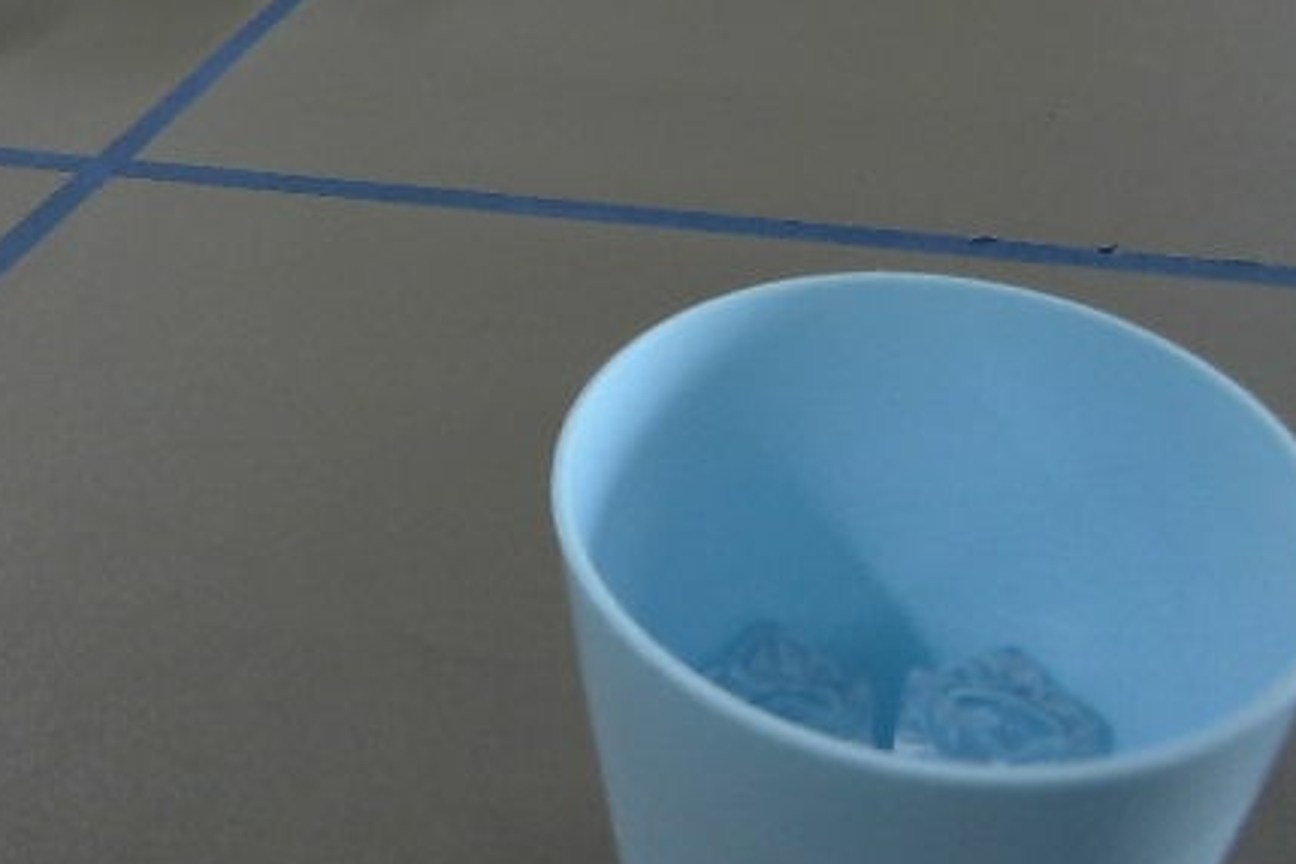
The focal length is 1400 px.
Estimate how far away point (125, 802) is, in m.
0.210
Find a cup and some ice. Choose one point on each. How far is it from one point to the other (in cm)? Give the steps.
Cup: at (901, 466), depth ≈ 17.8 cm
Ice: at (995, 708), depth ≈ 17.6 cm
Offset across the image ≈ 3.2 cm
Depth offset = 17.8 - 17.6 = 0.2 cm
Total distance = √(offset across the image² + depth offset²) = √(3.2² + 0.2²) = 3.2 cm
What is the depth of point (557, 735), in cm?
22.0
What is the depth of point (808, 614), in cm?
18.5
